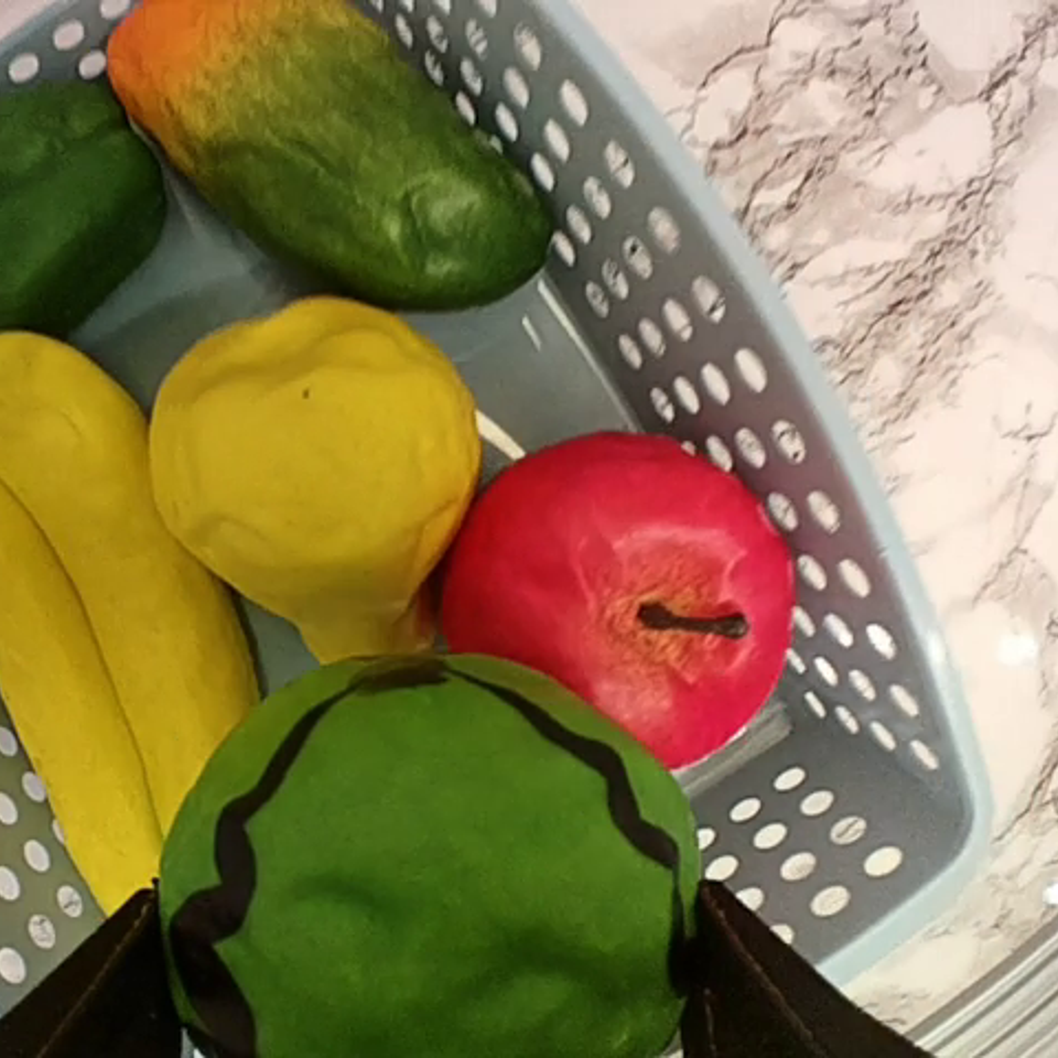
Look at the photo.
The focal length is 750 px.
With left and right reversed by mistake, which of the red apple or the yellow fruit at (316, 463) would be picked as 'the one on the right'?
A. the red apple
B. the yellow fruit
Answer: B
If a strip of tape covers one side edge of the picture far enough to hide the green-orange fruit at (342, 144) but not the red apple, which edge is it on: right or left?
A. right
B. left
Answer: B
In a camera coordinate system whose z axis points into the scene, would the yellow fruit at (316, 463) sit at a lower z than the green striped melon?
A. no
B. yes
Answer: A
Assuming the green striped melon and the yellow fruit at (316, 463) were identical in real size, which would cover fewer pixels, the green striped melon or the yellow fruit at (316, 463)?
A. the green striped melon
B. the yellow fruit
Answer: B
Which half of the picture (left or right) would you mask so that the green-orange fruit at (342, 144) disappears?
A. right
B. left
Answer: B
